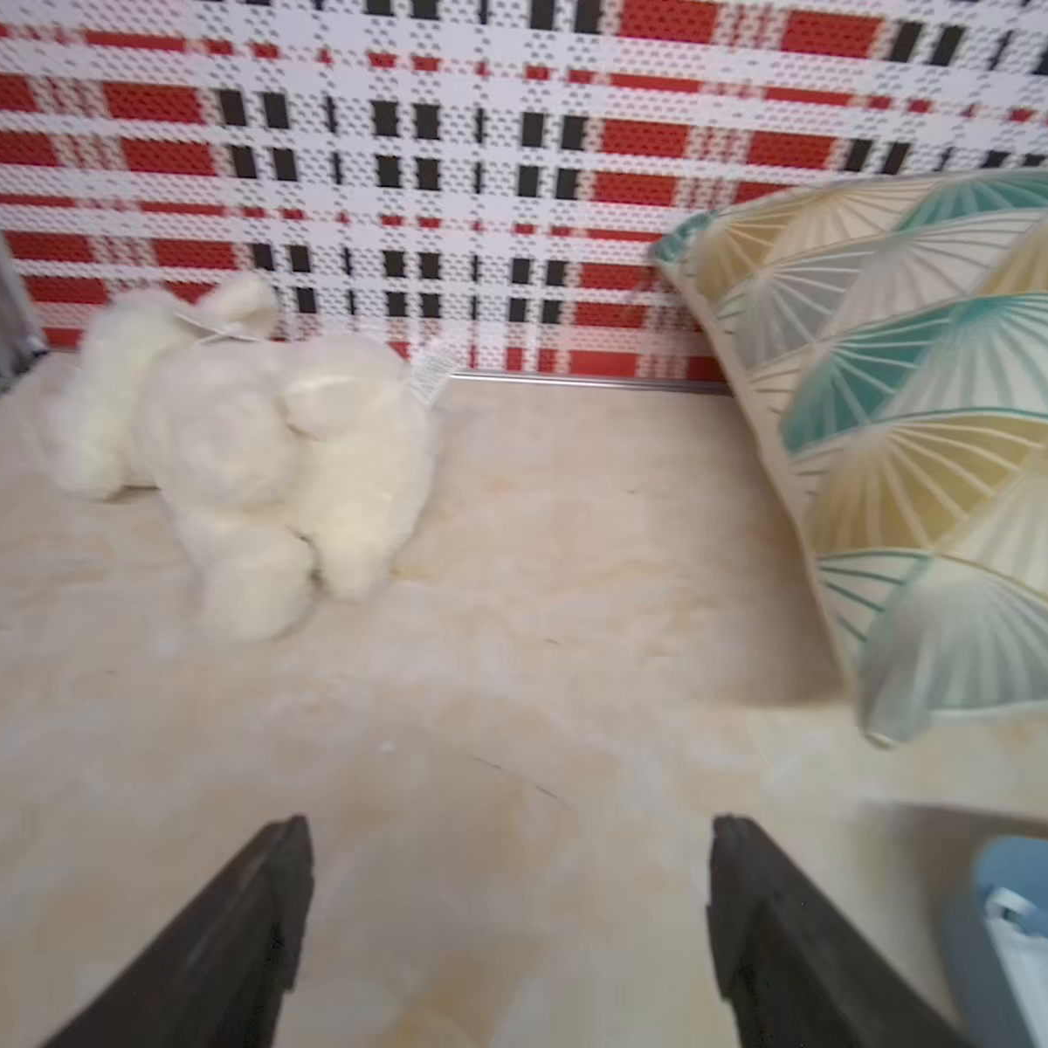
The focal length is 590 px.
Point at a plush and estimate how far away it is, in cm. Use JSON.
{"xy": [281, 438], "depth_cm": 26.1}
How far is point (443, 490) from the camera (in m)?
0.402
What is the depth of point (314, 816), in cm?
24.6
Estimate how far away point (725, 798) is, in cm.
26.5
